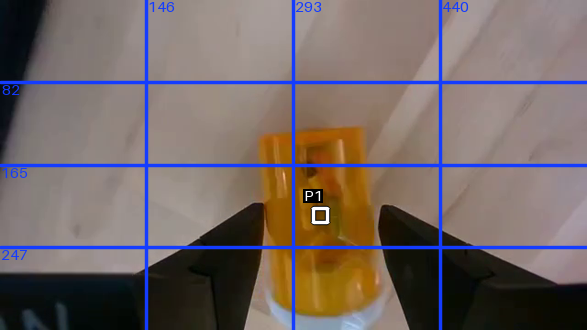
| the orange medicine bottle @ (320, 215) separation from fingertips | 0.3 inches. |
